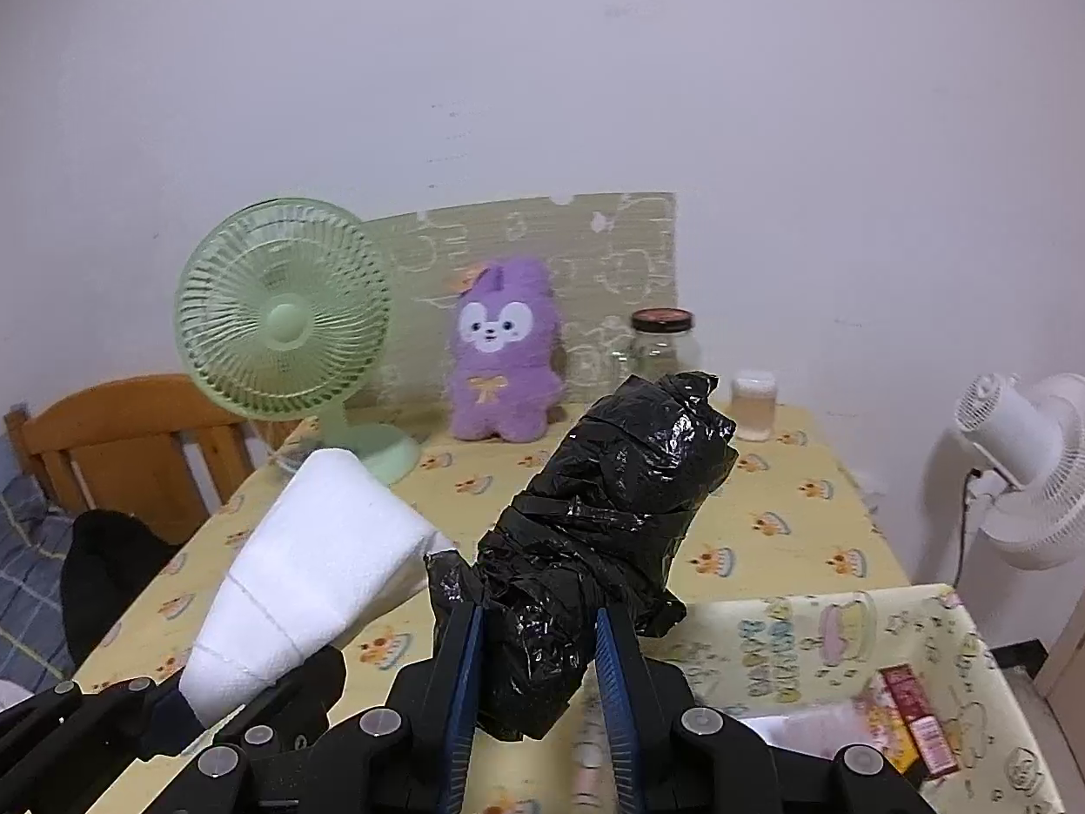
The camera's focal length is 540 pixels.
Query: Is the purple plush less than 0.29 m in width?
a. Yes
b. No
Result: a. Yes
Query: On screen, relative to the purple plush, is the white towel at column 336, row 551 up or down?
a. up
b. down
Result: b. down
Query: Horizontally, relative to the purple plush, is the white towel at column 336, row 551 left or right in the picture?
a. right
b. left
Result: b. left
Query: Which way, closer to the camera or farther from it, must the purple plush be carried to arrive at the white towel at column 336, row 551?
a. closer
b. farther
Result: a. closer
